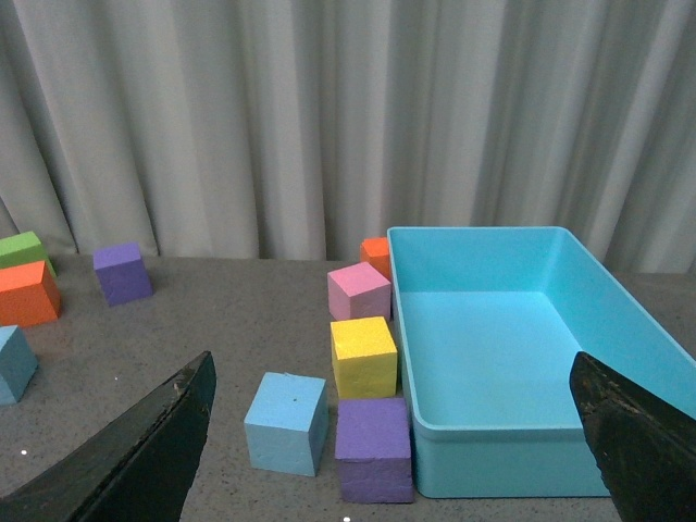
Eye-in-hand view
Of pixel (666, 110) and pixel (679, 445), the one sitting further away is pixel (666, 110).
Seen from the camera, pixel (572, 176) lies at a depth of 0.663 m.
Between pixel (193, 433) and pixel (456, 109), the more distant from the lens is pixel (456, 109).
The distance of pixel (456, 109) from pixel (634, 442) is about 0.608 m.
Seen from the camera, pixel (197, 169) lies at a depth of 0.650 m.
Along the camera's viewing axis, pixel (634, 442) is 0.079 m out.
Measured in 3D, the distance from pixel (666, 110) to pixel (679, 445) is 0.717 m.
